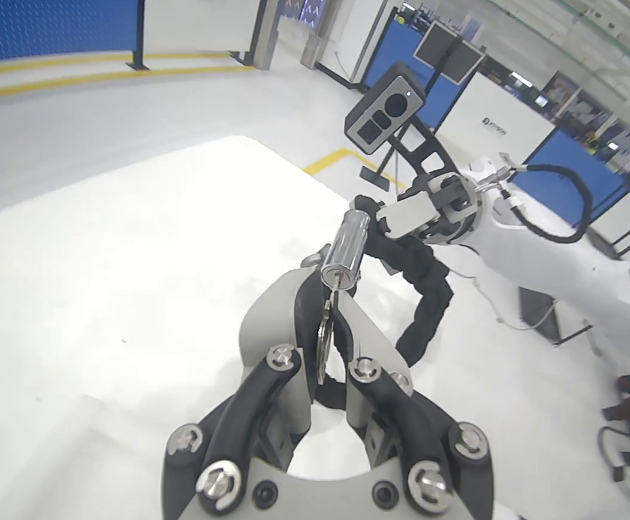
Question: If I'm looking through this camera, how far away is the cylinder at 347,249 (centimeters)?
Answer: Close to 14.7 centimeters.

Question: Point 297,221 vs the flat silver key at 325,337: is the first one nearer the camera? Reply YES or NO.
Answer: NO

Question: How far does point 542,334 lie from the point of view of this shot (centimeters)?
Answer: Around 199.8 centimeters.

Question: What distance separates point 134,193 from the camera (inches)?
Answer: Somewhere near 17.5 inches.

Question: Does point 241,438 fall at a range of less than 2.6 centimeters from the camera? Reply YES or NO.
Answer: NO

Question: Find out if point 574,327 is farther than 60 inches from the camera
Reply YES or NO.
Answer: YES

